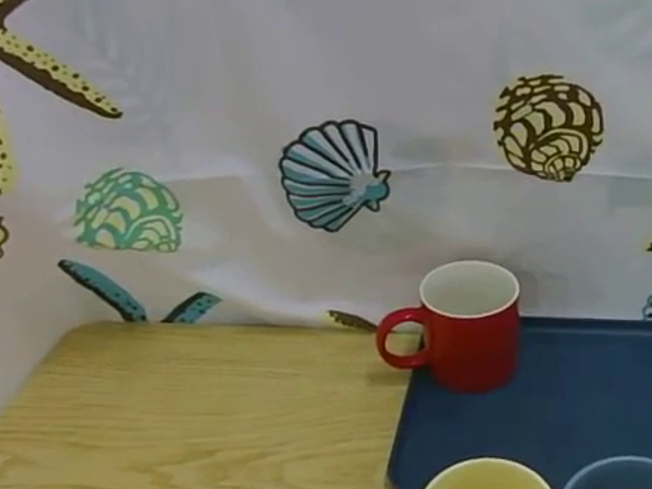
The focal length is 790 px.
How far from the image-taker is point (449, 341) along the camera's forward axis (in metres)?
0.632

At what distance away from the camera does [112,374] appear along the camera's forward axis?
747mm

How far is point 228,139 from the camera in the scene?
63.8 centimetres

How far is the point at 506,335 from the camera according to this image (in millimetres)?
629

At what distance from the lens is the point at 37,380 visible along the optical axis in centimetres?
75.2

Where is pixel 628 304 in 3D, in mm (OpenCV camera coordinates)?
(266, 59, 666)

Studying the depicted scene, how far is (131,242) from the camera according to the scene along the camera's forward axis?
26.81 inches

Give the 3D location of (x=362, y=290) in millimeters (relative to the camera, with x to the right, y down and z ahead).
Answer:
(33, 45, 710)

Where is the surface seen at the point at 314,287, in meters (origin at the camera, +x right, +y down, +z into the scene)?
(-0.007, 0.042, 0.717)

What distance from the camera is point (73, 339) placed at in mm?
796

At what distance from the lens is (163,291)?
0.780 m

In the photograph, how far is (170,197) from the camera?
691 mm
